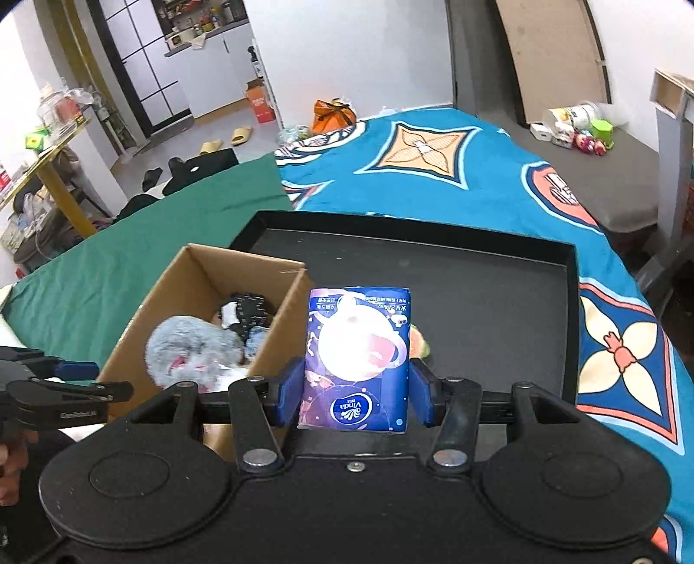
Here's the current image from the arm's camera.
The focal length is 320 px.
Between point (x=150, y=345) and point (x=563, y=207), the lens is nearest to point (x=150, y=345).
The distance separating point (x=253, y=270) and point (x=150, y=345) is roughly 12.1 cm.
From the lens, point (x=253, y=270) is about 28.7 cm away.
